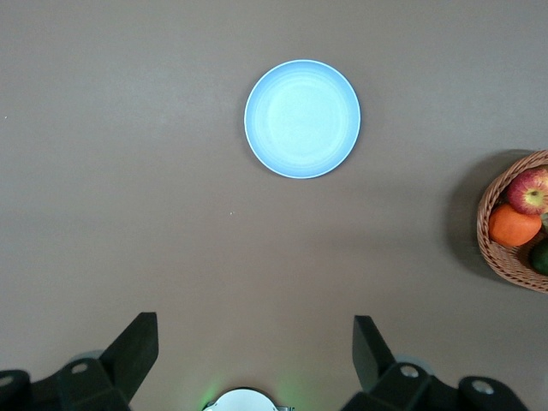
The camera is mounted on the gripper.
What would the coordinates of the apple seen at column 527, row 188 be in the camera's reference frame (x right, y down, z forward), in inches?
(15.3, -1.2, 20.0)
